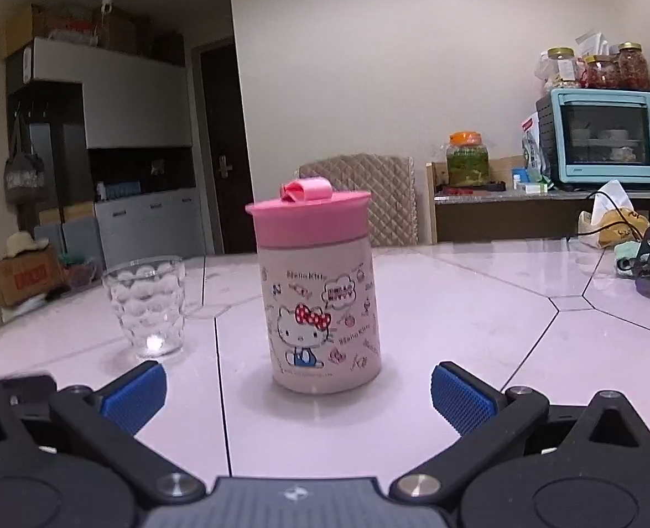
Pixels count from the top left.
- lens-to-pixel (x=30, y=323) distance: 0.52 m
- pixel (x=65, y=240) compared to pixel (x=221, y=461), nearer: Pixel (x=221, y=461)
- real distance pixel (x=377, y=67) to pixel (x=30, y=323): 1.39 m
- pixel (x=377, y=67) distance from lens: 1.42 m
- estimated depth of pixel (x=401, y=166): 1.37 m
